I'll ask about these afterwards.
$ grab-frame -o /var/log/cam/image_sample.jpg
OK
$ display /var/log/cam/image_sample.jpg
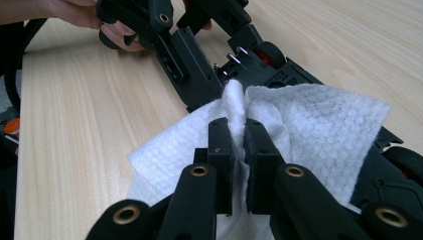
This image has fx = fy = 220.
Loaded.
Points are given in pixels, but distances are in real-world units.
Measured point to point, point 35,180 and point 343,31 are 28.1cm apart.
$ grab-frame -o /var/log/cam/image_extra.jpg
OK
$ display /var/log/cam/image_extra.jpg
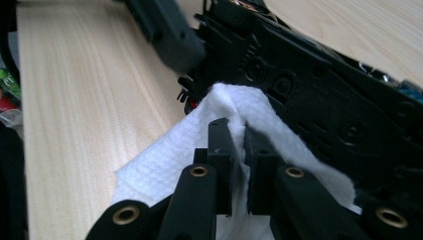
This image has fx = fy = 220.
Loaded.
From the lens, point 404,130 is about 6.4cm away.
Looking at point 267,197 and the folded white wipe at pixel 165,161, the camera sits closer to point 267,197.
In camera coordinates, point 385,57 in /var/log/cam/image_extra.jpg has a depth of 17.2cm.
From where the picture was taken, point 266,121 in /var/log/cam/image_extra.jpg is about 8.6cm away.
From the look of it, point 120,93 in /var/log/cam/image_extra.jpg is 16.0cm from the camera.
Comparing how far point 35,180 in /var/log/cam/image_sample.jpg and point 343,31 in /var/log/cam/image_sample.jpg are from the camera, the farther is point 343,31 in /var/log/cam/image_sample.jpg.
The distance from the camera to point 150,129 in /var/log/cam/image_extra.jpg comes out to 14.3cm.
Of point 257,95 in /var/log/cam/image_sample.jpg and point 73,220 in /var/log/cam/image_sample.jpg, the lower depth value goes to point 257,95 in /var/log/cam/image_sample.jpg.
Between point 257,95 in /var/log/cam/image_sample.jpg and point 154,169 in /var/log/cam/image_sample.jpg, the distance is 5.9cm.
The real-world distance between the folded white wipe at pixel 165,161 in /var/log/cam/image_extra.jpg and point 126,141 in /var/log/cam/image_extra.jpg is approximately 4.6cm.
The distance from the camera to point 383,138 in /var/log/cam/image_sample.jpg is 8.1cm.
